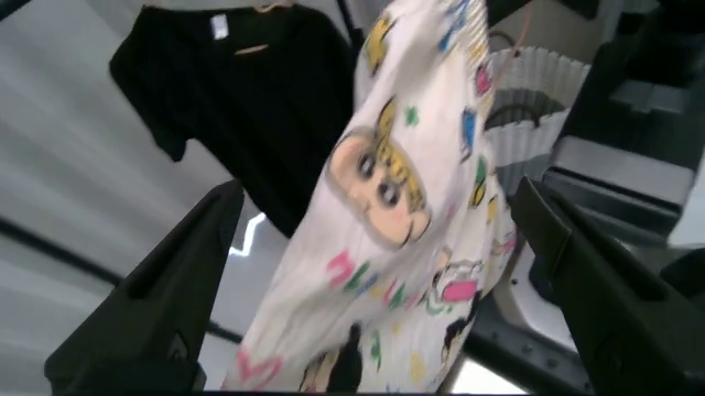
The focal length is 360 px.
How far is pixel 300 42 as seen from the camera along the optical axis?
0.605 metres

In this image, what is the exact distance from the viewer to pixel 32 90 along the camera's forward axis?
892 millimetres

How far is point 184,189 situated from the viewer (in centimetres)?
130.8

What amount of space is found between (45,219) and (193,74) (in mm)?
783

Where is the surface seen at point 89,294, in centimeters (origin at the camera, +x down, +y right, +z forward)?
(31.2, -87.1, 119.6)

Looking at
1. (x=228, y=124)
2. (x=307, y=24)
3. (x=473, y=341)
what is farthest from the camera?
(x=228, y=124)

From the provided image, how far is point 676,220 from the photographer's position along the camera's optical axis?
0.395 meters

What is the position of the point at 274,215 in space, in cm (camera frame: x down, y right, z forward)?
(3.8, -20.2, 97.3)

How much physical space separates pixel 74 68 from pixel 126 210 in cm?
46.2

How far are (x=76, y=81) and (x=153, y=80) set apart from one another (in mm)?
490

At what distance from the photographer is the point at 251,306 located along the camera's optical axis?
4.606 ft

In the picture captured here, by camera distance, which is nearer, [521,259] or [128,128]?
[521,259]

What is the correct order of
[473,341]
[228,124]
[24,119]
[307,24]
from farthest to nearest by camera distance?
[24,119]
[228,124]
[307,24]
[473,341]

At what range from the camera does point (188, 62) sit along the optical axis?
2.023 ft

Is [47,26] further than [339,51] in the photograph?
Yes

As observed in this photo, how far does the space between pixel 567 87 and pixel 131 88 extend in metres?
1.077

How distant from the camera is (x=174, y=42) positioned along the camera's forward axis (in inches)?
23.24

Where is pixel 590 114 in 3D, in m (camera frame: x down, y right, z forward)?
(-0.118, 0.328, 0.485)

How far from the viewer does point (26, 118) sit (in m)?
0.910

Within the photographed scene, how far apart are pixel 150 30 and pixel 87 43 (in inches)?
20.69

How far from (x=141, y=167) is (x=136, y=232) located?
9.53 inches

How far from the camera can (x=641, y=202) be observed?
0.411 meters
